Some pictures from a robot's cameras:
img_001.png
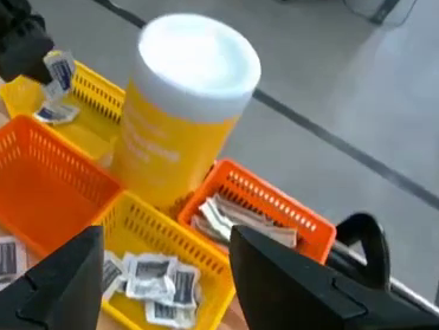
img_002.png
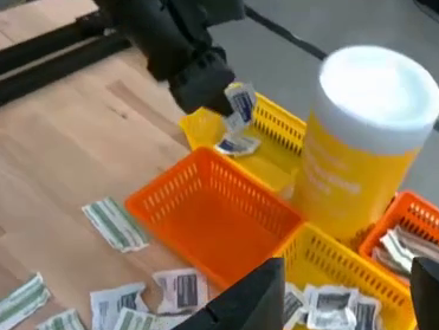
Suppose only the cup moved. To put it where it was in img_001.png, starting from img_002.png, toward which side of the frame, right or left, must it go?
left
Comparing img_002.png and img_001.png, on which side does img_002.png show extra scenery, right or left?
left
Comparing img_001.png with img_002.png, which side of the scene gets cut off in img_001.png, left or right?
left
